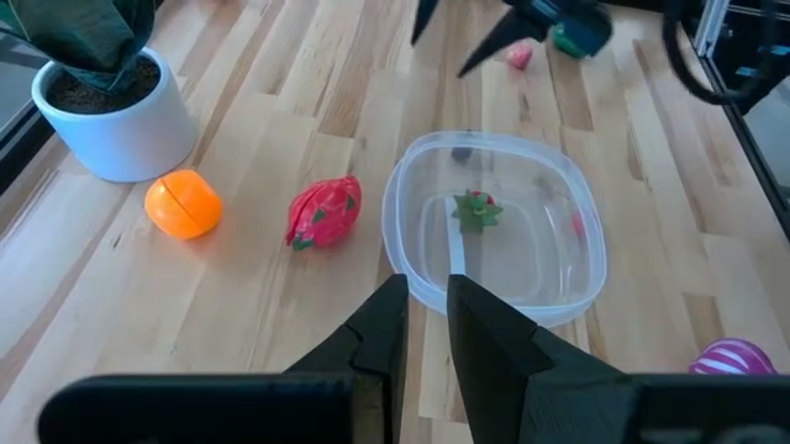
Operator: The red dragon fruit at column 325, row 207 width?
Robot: 5.4 cm
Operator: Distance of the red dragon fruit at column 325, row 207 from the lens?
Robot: 30.2 cm
